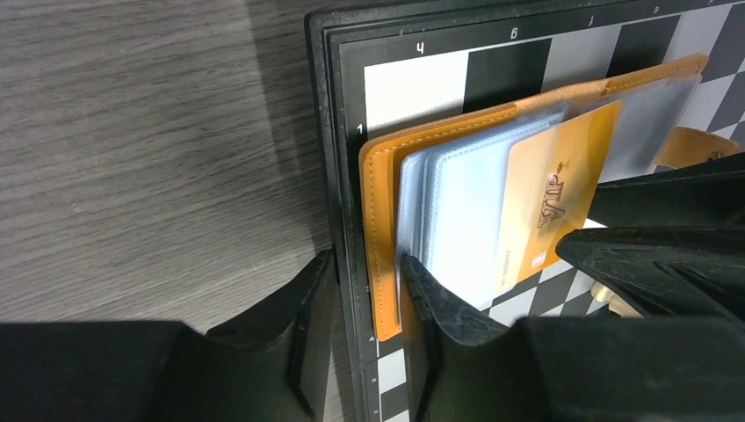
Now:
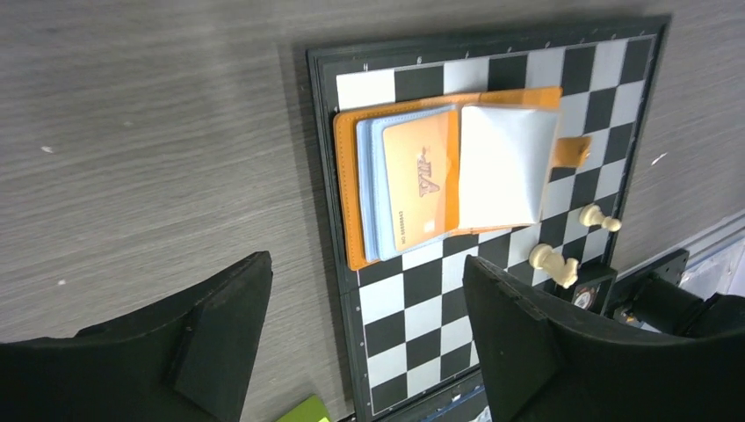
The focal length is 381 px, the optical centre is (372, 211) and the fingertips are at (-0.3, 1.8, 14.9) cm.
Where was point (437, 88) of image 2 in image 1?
[534, 75]
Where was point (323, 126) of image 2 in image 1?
[337, 157]
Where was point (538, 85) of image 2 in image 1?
[679, 57]
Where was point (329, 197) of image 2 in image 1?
[342, 263]
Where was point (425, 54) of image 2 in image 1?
[524, 24]
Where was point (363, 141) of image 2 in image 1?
[410, 185]
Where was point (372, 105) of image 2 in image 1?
[429, 118]
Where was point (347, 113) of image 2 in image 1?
[385, 139]
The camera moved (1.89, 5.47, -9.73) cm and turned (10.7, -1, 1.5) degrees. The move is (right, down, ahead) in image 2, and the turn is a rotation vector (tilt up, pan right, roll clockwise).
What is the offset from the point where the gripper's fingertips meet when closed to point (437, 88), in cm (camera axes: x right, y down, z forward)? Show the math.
In image 1: (534, 75)
Lens distortion: small
Without the rotation = (534, 75) rotated by (-10.7, 1, -1.5) degrees = (531, 146)
Disparity in x = 531 - 437 = 94 px
Pixels from centre = 531 - 372 = 159 px
Depth = (focal length * move right - pixels from centre * move ahead) / disparity = (381 * 1.89 - 159 * (-9.73)) / 94 = (720.09 - (-1547.07)) / 94 = 2267.16 / 94 = 24.1 cm
Right of the camera = (x - centre x) * depth / focal length = (437 - 372) * 24.1 / 381 = 4.1 cm
Down from the camera = (y - centre y) * depth / focal length = (88 - 211) * 24.1 / 381 = -7.8 cm
Offset = (right, down, depth) - fingertips = (4.1, -7.8, 24.1) - (-0.3, 1.8, 14.9) = (4.4, -9.6, 9.2) cm
Between the fingers? no
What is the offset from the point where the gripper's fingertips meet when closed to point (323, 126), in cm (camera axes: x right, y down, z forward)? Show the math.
In image 1: (337, 157)
Lens distortion: small
Without the rotation = (337, 157) rotated by (-10.7, 1, -1.5) degrees = (344, 229)
Disparity in y = 229 - 126 = 103 px
Pixels from centre = 229 - 211 = 18 px
Depth = (focal length * move down - pixels from centre * move ahead) / disparity = (381 * 5.47 - 18 * (-9.73)) / 103 = (2084.07 - (-175.14)) / 103 = 2259.21 / 103 = 21.9 cm
Right of the camera = (x - centre x) * depth / focal length = (323 - 372) * 21.9 / 381 = -2.8 cm
Down from the camera = (y - centre y) * depth / focal length = (126 - 211) * 21.9 / 381 = -4.9 cm
Offset = (right, down, depth) - fingertips = (-2.8, -4.9, 21.9) - (-0.3, 1.8, 14.9) = (-2.5, -6.7, 7.0) cm
Between the fingers? no
